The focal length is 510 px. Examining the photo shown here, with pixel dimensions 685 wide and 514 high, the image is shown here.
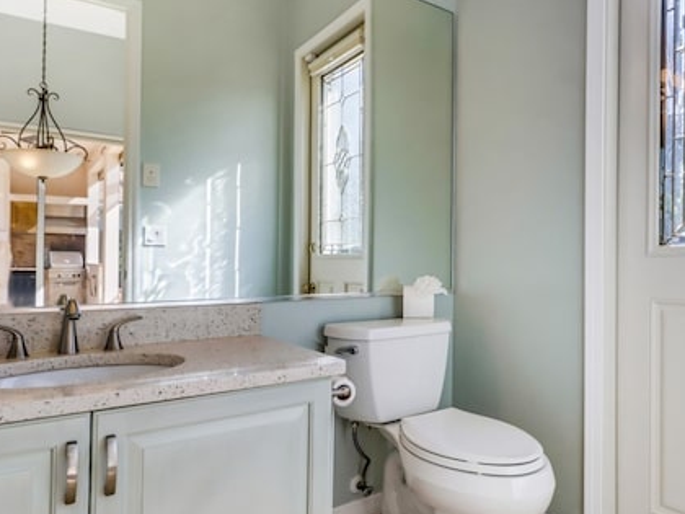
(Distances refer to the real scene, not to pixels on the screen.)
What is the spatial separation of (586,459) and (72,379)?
150 cm

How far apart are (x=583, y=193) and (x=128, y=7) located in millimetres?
1465

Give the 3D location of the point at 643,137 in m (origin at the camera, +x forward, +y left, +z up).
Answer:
(1.48, -0.92, 0.36)

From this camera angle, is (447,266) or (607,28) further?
(447,266)

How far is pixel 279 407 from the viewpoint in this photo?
44.2 inches

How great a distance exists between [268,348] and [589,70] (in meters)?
1.30

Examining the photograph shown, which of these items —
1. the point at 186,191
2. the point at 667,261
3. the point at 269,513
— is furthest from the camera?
the point at 186,191

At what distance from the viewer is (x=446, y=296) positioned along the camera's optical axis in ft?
6.90

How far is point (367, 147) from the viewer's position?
2000 millimetres

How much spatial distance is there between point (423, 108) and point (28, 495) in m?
1.78

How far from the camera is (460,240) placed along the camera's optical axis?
210 centimetres

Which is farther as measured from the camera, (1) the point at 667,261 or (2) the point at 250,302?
(2) the point at 250,302

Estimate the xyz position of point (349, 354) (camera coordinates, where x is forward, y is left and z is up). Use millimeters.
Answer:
(1689, -30, -329)

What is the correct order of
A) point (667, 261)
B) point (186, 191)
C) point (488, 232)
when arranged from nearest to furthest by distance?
1. point (667, 261)
2. point (186, 191)
3. point (488, 232)

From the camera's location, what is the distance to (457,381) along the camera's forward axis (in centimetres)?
208

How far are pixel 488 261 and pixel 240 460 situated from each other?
1.25 meters

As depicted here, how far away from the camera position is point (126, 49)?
62.1 inches

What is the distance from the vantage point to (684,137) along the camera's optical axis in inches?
55.1

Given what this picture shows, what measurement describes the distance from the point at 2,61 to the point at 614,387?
6.31 ft

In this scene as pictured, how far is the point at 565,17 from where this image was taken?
169 centimetres

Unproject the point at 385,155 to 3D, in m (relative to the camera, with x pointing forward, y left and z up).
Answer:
(2.03, -0.18, 0.39)

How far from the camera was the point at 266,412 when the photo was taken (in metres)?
1.11

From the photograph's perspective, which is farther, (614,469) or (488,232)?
(488,232)
